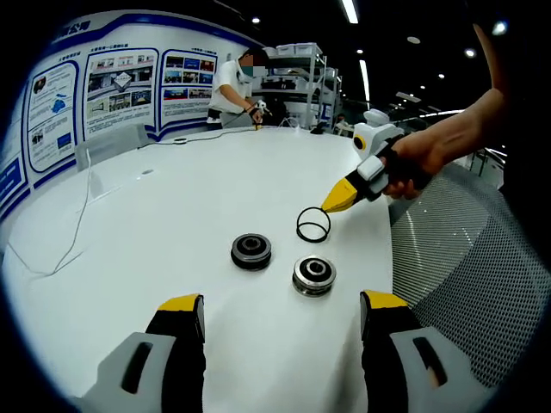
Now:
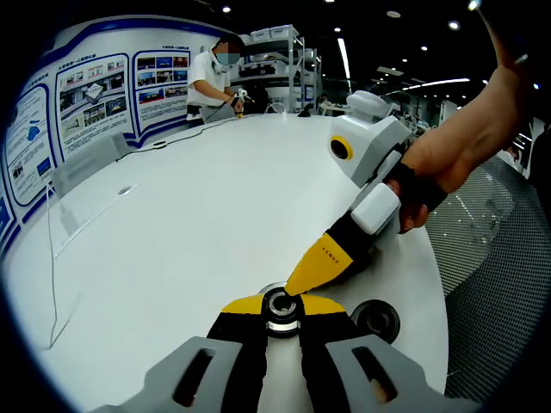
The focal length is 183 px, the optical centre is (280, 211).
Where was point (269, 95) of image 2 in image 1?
[287, 110]
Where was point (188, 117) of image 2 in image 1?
[209, 120]
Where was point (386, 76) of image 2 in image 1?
[404, 101]
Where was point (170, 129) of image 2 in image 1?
[189, 129]
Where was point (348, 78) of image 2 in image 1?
[367, 101]
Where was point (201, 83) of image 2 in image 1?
[226, 87]
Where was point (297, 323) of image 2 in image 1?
[258, 256]
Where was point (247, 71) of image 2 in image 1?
[269, 84]
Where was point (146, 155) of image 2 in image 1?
[168, 147]
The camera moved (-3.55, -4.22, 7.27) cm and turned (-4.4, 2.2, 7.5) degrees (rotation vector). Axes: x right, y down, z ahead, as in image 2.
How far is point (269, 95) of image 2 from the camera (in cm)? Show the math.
Same point in image 1: (287, 110)
Lens distortion: too large to triangulate
Depth by eye ~ 236.5 cm
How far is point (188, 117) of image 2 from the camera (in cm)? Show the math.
Same point in image 1: (209, 120)
Lens distortion: too large to triangulate
Depth by eye ~ 128.5 cm
